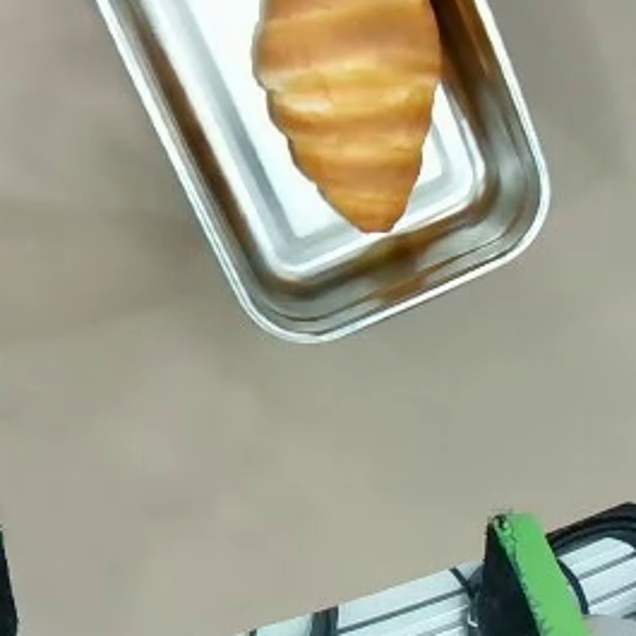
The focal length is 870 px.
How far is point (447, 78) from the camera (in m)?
0.344
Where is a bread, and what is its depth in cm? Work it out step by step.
Pixel: (349, 51)
Opposite edges: (260, 26), (439, 63)
Size in pixels = √((439 − 260)² + (63 − 26)²) = 183 px
True size ≈ 6.9 cm
Depth = focal length × true size ÷ size in pixels = 870 × 6.9 ÷ 183 = 32.8 cm
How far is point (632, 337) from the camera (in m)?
0.388
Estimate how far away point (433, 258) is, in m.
0.350
